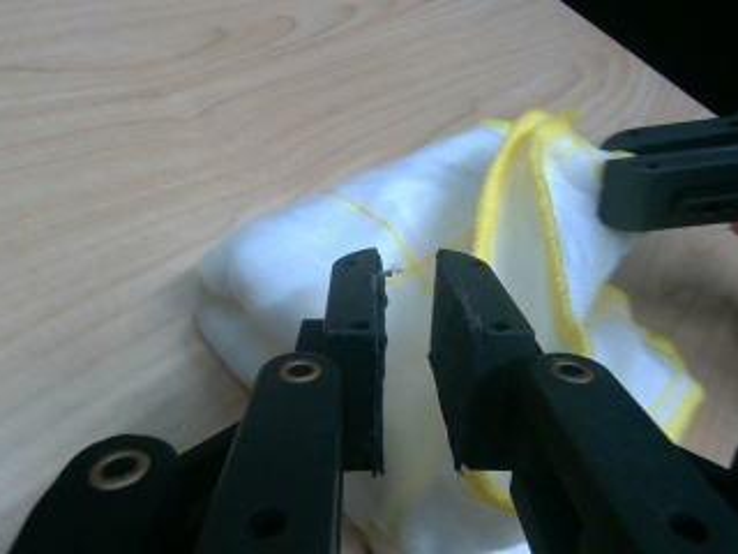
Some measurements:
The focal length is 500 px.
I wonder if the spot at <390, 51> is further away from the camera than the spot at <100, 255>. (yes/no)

Yes.

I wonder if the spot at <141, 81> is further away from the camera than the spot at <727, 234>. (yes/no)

No.

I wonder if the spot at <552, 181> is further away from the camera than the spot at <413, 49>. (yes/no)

No.

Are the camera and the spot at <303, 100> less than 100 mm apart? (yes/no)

No.

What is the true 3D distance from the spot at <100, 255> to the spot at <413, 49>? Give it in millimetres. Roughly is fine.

210 mm.

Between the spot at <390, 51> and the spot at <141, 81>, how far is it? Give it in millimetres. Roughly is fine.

135 mm.

